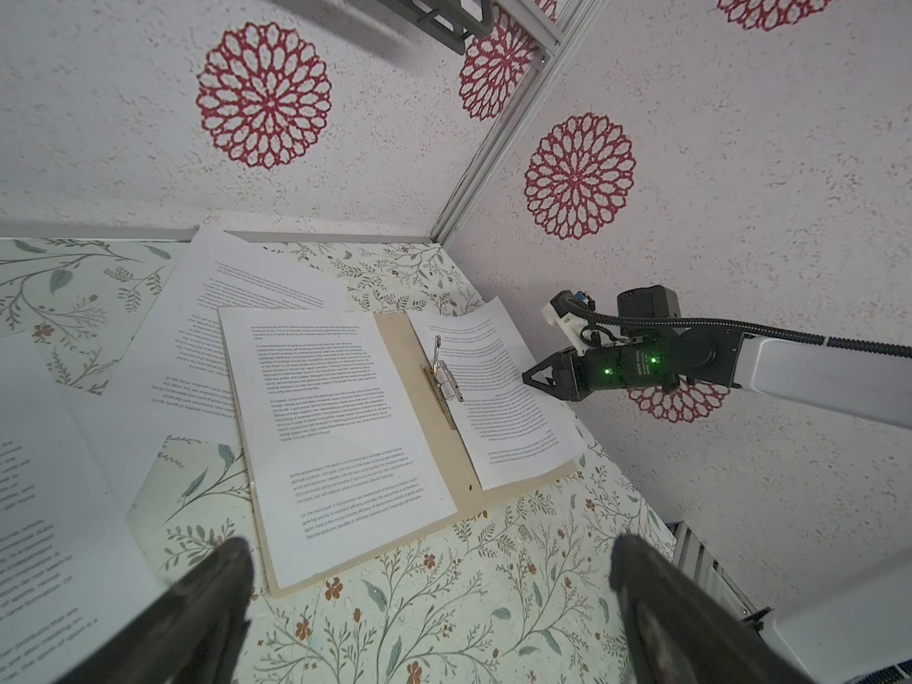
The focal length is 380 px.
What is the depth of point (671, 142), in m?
0.626
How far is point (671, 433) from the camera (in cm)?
69.4
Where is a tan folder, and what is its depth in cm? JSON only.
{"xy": [472, 500], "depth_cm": 47.5}
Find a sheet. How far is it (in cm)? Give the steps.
Position in the image: (347, 488)
Edges: (264, 308), (368, 551)
Apparent size = sqrt((368 - 264)**2 + (551 - 308)**2) = 264 px
Actual size ~ 29.8 cm
Distance from the camera = focal length * actual size / apparent size = 380 * 29.8 / 264 = 42.9 cm
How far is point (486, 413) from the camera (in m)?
0.590
